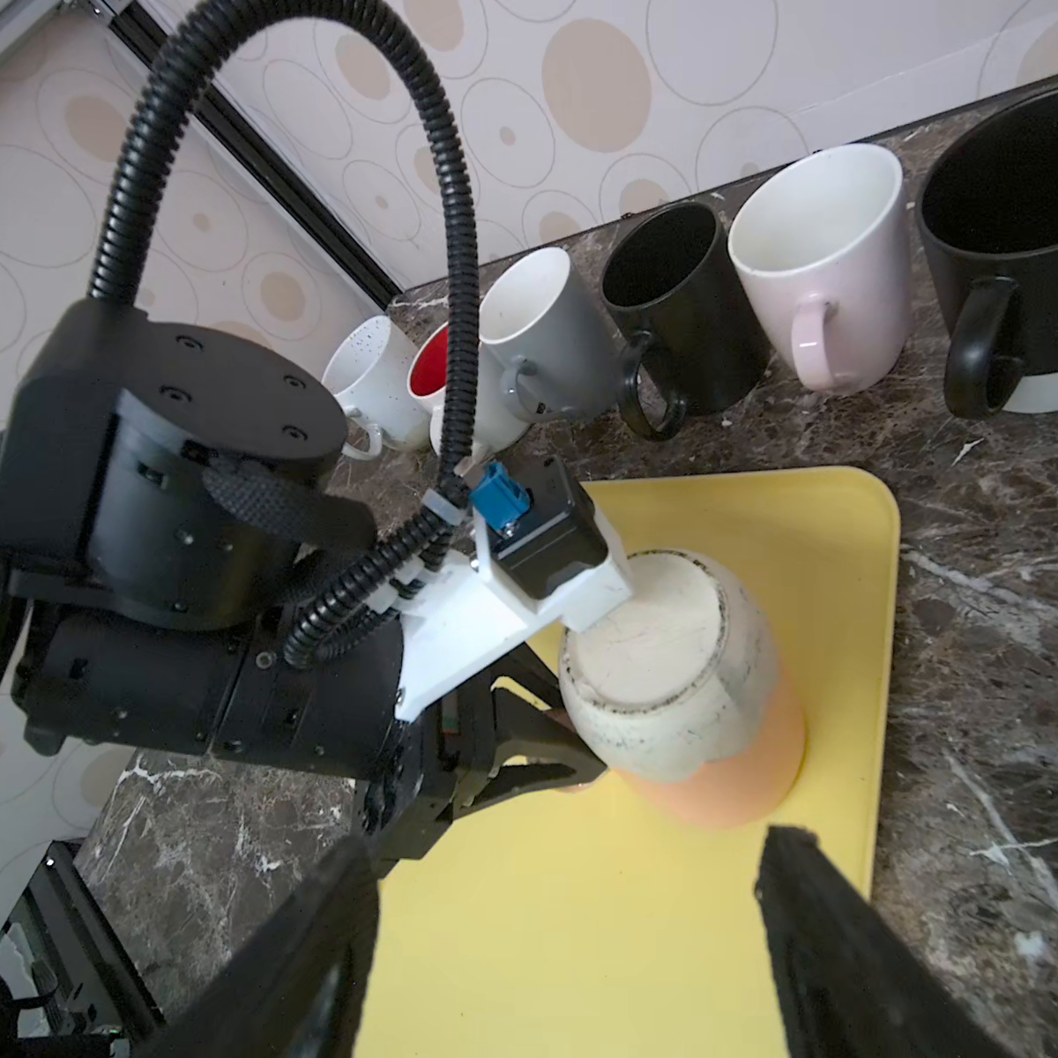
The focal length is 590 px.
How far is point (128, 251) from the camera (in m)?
0.137
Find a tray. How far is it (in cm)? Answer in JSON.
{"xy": [596, 962], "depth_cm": 27.5}
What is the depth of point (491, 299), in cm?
43.7
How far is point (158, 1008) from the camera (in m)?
0.424
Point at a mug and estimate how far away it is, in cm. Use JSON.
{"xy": [687, 697], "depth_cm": 20.5}
